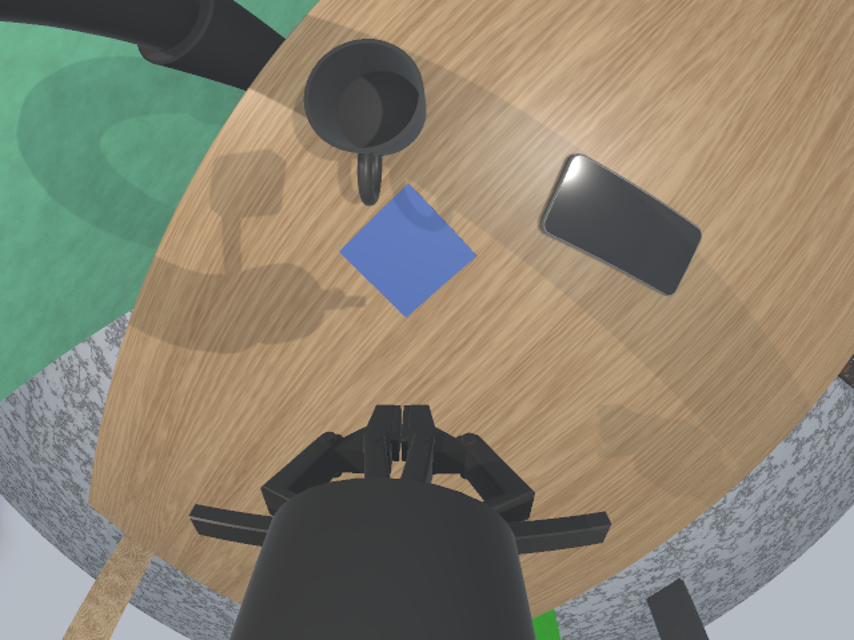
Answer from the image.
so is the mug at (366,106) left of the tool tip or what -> yes
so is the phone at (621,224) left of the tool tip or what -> no
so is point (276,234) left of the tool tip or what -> yes
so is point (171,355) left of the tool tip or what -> yes
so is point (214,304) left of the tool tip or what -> yes
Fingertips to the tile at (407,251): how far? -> about 19.7 centimeters
